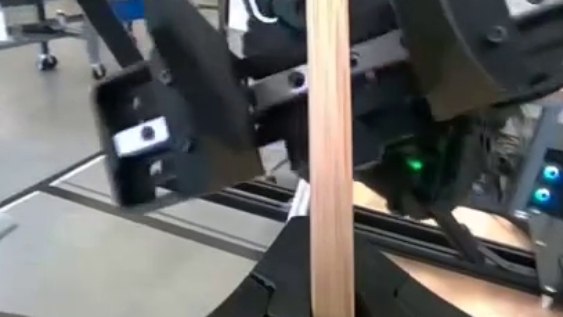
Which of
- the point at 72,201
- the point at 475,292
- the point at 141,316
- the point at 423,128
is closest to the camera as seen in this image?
the point at 423,128

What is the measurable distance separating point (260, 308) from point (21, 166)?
9.098 feet

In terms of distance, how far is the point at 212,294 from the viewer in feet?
5.513

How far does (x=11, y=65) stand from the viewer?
4175mm

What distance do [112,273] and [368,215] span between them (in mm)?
1382

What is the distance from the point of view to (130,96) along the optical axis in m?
0.177

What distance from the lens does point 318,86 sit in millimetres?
76

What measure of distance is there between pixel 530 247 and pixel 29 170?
2.478 metres

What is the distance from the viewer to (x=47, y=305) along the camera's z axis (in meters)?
1.573

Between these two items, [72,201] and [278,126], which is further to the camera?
[72,201]

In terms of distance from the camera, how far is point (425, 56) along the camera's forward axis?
0.149m

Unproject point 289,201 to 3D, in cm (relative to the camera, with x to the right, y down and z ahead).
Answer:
(1.2, 6.5, 68.4)

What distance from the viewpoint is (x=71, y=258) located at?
5.919 ft

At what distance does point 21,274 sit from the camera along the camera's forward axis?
1.700m

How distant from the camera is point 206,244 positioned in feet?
6.424

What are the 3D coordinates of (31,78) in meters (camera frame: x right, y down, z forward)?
(-2.179, -0.698, 3.882)

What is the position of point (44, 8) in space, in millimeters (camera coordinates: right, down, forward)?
(-2086, -1317, 3937)

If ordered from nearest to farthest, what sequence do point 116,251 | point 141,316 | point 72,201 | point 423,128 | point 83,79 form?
point 423,128, point 141,316, point 116,251, point 72,201, point 83,79

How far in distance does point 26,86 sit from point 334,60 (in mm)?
4222

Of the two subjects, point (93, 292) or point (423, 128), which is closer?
point (423, 128)

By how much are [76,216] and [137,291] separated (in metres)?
0.619

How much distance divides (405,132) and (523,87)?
0.141 ft
